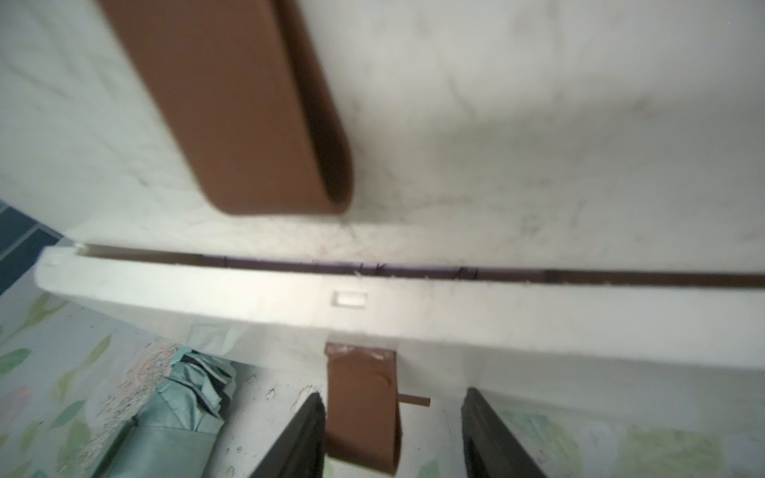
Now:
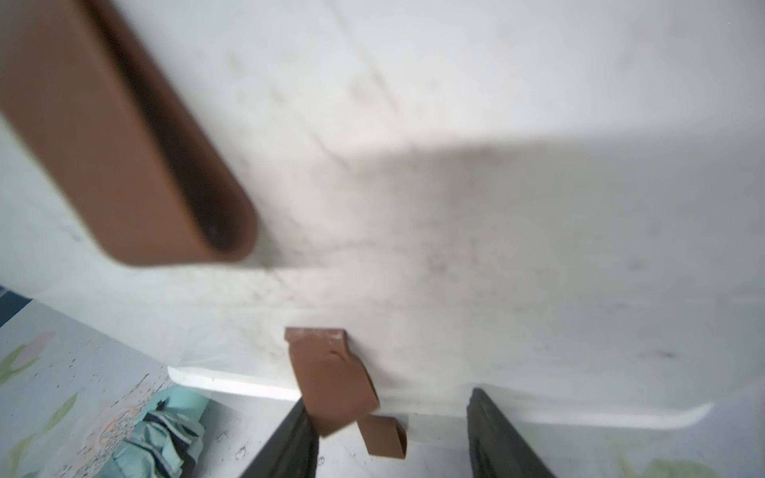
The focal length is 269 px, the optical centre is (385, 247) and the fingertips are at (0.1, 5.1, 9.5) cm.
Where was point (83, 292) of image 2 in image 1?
[138, 239]
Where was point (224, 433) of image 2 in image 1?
[253, 376]
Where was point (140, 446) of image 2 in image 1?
[182, 383]
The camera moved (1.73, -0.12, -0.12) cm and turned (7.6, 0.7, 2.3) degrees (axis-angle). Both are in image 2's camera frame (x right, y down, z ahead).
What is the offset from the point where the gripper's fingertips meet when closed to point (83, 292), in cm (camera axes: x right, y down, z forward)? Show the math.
In image 1: (138, 239)
Lens distortion: small
Without the rotation = (138, 239) rotated by (-7.6, -0.7, -2.3) degrees = (131, 285)
Disparity in x = 131 - 83 = 48 px
Pixels from centre = 131 - 385 = -254 px
Depth = (focal length * move right - pixels from centre * move ahead) / disparity = (269 * 1.73 - (-254) * (-0.12)) / 48 = (465.37 - 30.48) / 48 = 434.89 / 48 = 9.1 cm
Right of the camera = (x - centre x) * depth / focal length = (83 - 385) * 9.1 / 269 = -10.2 cm
Down from the camera = (y - centre y) * depth / focal length = (292 - 247) * 9.1 / 269 = 1.5 cm
Offset = (right, down, depth) - fingertips = (-10.2, 1.5, 9.1) - (0.1, 5.1, 9.5) = (-10.3, -3.6, -0.4) cm
Between the fingers? no
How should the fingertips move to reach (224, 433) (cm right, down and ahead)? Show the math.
In image 1: (253, 376)
Lens distortion: small
Without the rotation = (253, 376) rotated by (-7.6, -0.7, -2.3) degrees = (245, 430)
Disparity in x = 245 - 224 = 21 px
Pixels from centre = 245 - 385 = -140 px
Depth = (focal length * move right - pixels from centre * move ahead) / disparity = (269 * 1.73 - (-140) * (-0.12)) / 21 = (465.37 - 16.8) / 21 = 448.57 / 21 = 21.4 cm
Right of the camera ~ -13.0 cm
Down from the camera ~ 13.9 cm
Offset = (right, down, depth) - fingertips = (-13.0, 13.9, 21.4) - (0.1, 5.1, 9.5) = (-13.1, 8.8, 11.9) cm
Between the fingers? no
